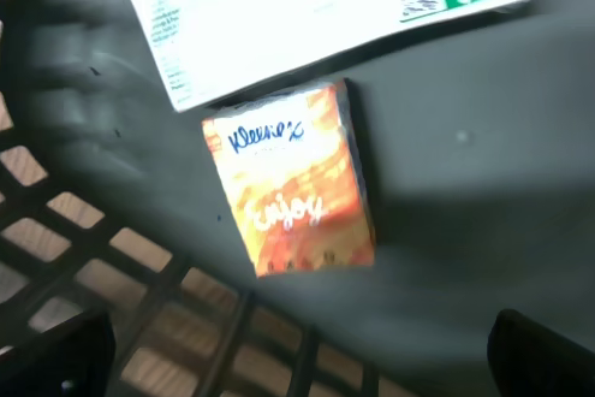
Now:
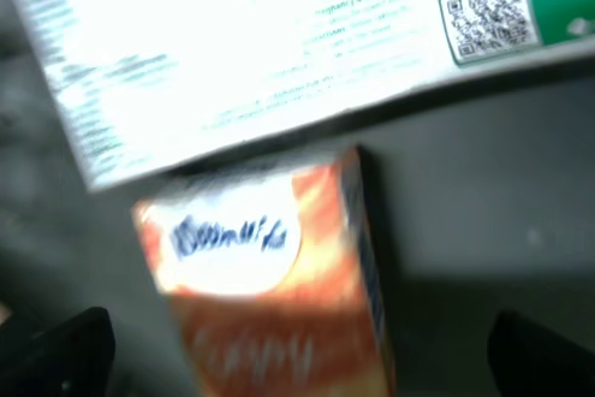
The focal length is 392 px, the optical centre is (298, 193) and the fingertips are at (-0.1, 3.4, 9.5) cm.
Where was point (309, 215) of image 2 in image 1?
[318, 118]
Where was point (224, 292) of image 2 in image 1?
[264, 172]
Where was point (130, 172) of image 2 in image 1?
[200, 100]
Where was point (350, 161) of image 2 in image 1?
[341, 86]
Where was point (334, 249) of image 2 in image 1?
[334, 139]
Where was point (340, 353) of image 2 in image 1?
[338, 208]
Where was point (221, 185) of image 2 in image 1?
[261, 103]
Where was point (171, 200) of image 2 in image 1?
[228, 115]
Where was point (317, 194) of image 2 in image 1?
[322, 105]
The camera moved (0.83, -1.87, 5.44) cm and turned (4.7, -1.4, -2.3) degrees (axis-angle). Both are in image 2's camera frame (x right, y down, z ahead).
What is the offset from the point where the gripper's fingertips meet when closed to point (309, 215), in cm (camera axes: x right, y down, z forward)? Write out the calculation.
Same point in image 1: (318, 118)
Lens distortion: small
Corrected for the turn = (318, 118) rotated by (-4.7, 1.4, 2.3) degrees = (330, 152)
Disparity in y = 152 - 215 = -63 px
Pixels from centre = 152 - 193 = -41 px
Depth = (focal length · move down - pixels from centre · move ahead) / disparity = (392 · (-1.87) - (-41) · 5.44) / (-63) = (-733.04 - (-223.04)) / (-63) = -510 / (-63) = 8.1 cm
Right of the camera = (x - centre x) · depth / focal length = (309 - 298) · 8.1 / 392 = 0.2 cm
Down from the camera = (y - centre y) · depth / focal length = (215 - 193) · 8.1 / 392 = 0.5 cm
From the fingertips = (right, down, depth) - fingertips = (0.2, 0.5, 8.1) - (-0.1, 3.4, 9.5) = (0.3, -2.9, -1.4) cm
Between the fingers? no
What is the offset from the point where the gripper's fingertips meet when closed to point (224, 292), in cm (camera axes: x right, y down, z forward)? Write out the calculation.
Same point in image 1: (264, 172)
Lens distortion: small
Corrected for the turn = (264, 172) rotated by (-4.7, 1.4, 2.3) degrees = (274, 203)
Disparity in y = 203 - 292 = -89 px
Pixels from centre = 203 - 193 = 10 px
Depth = (focal length · move down - pixels from centre · move ahead) / disparity = (392 · (-1.87) - 10 · 5.44) / (-89) = (-733.04 - 54.4) / (-89) = -787.44 / (-89) = 8.8 cm
Right of the camera = (x - centre x) · depth / focal length = (224 - 298) · 8.8 / 392 = -1.7 cm
Down from the camera = (y - centre y) · depth / focal length = (292 - 193) · 8.8 / 392 = 2.2 cm
From the fingertips = (right, down, depth) - fingertips = (-1.7, 2.2, 8.8) - (-0.1, 3.4, 9.5) = (-1.6, -1.2, -0.7) cm
Between the fingers? maybe
